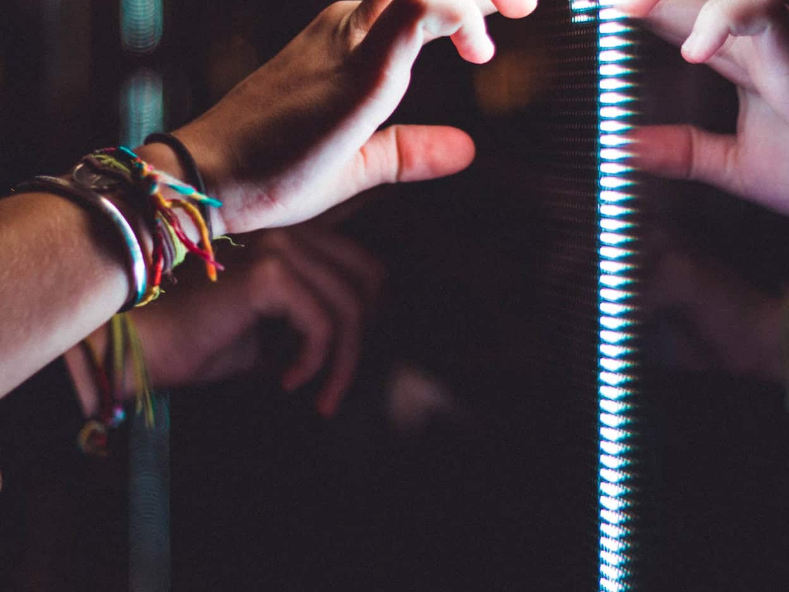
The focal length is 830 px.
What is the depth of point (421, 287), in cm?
39.3
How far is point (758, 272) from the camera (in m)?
0.275
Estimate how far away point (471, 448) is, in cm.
37.1
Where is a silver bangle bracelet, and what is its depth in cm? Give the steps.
Position in the image: (108, 214)
Opposite edges: (53, 176), (148, 288)
Apparent span = sqrt((148 - 53)**2 + (288 - 176)**2) = 147 px
Physical span ~ 6.0 cm
Distance from the camera = focal length * physical span / apparent span = 830 * 6.0 / 147 = 33.9 cm
